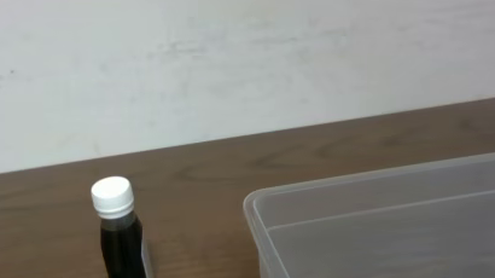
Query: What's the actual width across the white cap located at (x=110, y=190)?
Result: 0.030 m.
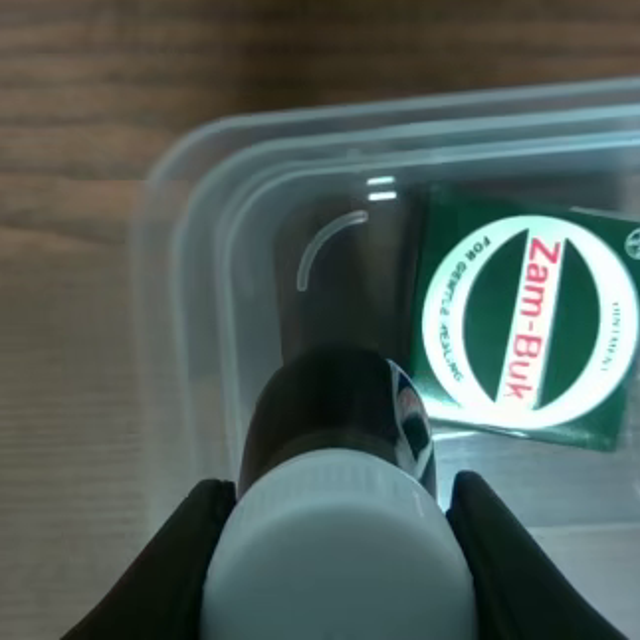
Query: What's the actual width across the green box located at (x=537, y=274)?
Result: 0.059 m.
